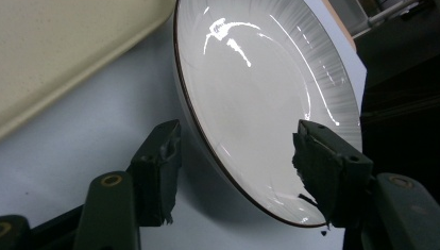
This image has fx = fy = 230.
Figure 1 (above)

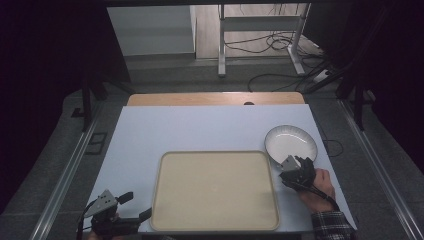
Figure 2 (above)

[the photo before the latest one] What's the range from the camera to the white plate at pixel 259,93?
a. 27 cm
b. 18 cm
b
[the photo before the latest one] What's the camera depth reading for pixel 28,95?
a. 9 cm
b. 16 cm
a
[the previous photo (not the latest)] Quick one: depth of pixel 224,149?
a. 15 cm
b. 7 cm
a
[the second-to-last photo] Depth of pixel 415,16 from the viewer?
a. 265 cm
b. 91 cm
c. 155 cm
c
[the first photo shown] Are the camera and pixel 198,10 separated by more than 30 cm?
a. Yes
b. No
b
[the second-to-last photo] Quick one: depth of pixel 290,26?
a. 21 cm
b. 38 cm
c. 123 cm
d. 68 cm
a
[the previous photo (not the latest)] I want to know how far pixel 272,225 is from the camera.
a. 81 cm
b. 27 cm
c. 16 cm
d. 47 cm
c
